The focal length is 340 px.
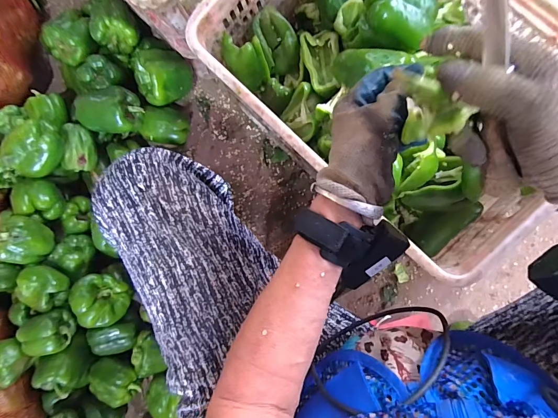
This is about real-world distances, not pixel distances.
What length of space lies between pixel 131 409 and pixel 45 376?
0.791ft

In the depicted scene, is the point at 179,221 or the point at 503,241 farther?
the point at 503,241

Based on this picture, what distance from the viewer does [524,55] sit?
0.21 metres

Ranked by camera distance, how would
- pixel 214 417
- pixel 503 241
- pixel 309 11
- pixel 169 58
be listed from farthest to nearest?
pixel 169 58, pixel 309 11, pixel 503 241, pixel 214 417

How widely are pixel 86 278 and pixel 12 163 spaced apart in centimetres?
25.3

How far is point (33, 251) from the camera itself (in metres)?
0.62

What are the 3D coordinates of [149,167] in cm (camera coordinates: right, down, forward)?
(-14.7, -4.7, 38.3)

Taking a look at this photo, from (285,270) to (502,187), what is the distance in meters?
0.18

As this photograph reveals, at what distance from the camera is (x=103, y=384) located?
702 millimetres

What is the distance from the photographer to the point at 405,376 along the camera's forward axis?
0.28 m

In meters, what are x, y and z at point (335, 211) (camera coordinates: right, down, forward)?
(0.047, 0.002, 0.282)

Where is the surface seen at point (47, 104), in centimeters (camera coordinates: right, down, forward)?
(-45.8, -20.8, 67.0)

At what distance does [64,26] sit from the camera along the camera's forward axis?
0.66m

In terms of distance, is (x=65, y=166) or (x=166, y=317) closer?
(x=166, y=317)

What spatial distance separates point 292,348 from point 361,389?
0.06m

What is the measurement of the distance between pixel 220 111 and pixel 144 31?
21.8cm

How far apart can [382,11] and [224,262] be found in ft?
1.31

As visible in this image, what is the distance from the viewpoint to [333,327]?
1.331 ft

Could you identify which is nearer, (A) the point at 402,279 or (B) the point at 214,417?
(B) the point at 214,417

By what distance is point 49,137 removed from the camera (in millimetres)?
629

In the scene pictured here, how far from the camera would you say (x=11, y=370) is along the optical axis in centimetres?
63.8

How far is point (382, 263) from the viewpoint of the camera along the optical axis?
317 millimetres

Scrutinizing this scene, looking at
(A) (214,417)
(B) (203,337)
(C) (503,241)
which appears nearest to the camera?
(A) (214,417)
